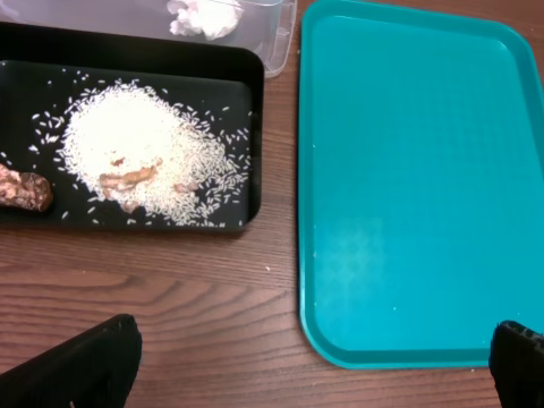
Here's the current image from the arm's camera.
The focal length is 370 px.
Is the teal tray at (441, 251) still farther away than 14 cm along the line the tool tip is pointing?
yes
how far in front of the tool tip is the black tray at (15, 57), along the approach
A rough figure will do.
about 31 cm
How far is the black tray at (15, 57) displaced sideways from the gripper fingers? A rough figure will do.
left: 29 cm
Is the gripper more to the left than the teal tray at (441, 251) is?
yes
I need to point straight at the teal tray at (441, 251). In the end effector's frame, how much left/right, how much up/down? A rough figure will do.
right: 13 cm and down: 13 cm
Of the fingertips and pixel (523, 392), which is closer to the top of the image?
the fingertips
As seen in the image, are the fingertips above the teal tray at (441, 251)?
no
